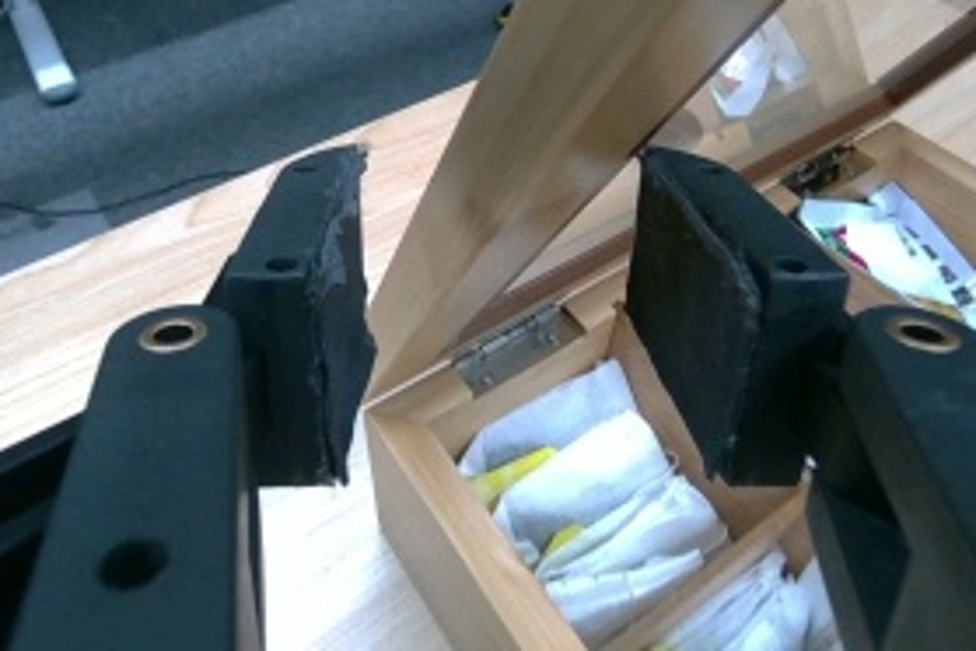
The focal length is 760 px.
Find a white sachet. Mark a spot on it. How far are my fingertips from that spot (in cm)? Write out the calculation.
Where the fingertips would meet: at (481, 198), depth ~ 10.8 cm
White sachet: at (610, 463), depth ~ 21.6 cm
Ahead = object depth - fingertip depth = 21.6 - 10.8 = 10.8 cm
Right of the fingertips ~ 4.2 cm
Down from the fingertips ~ 7.1 cm
Straight-line distance = sqrt(ahead**2 + right**2 + down**2) = sqrt(10.8**2 + 4.2**2 + 7.1**2) = 13.6 cm
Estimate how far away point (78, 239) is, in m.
1.232
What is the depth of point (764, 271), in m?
0.076
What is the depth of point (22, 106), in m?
1.471
